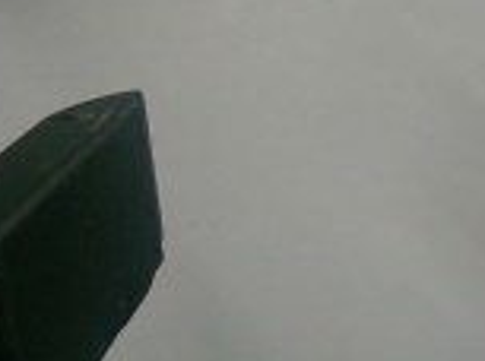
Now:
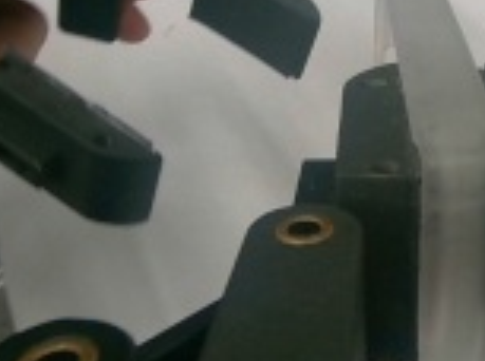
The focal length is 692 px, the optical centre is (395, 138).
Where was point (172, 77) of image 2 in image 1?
out of view
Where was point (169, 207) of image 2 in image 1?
out of view
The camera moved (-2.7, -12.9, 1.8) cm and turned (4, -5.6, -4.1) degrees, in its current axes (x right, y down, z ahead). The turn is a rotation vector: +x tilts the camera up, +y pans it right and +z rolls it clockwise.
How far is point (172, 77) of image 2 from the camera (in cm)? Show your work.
In image 1: out of view, so can't triangulate
Depth by eye ≈ 36.0 cm
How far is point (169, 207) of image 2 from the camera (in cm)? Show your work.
In image 1: out of view, so can't triangulate
Depth by eye ≈ 30.8 cm
